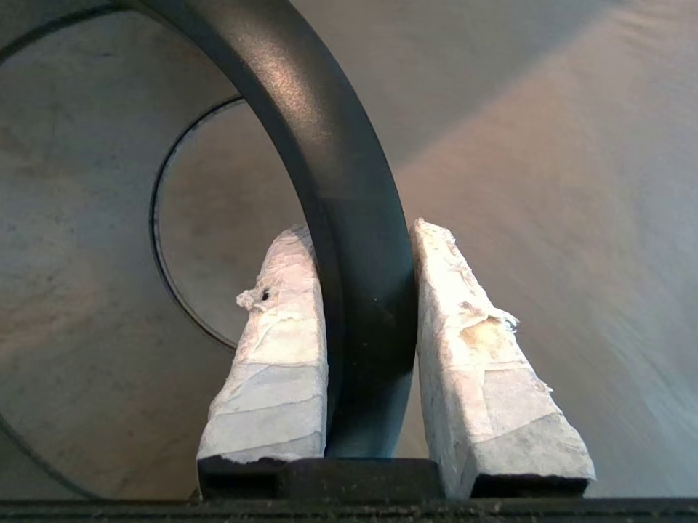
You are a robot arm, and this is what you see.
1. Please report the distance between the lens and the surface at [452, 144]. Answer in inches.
25.0 in
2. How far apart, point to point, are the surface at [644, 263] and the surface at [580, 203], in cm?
15.1 cm
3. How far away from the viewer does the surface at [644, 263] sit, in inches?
28.9 in
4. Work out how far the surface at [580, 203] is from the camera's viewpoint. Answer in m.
0.694 m
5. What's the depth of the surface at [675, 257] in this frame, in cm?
74.6 cm
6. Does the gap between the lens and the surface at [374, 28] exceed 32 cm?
yes
